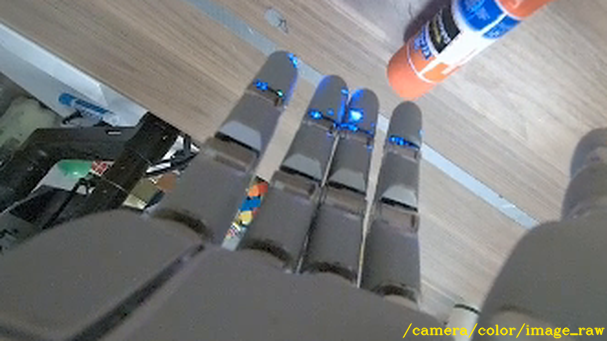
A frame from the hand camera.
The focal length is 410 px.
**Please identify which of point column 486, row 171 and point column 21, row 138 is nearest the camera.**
Point column 486, row 171.

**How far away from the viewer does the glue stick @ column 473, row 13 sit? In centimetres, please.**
16.4cm.

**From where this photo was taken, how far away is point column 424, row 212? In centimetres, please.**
40.1cm.

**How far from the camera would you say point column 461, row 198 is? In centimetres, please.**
34.3cm.

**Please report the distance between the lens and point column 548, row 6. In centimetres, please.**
16.7cm.

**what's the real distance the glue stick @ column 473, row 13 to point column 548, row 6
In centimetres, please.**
4.0cm.

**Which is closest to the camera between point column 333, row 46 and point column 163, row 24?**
Point column 333, row 46.

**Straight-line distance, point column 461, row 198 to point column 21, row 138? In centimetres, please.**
97.4cm.

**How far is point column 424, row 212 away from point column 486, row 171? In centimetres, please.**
11.7cm.

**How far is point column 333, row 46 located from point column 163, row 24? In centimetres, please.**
15.8cm.

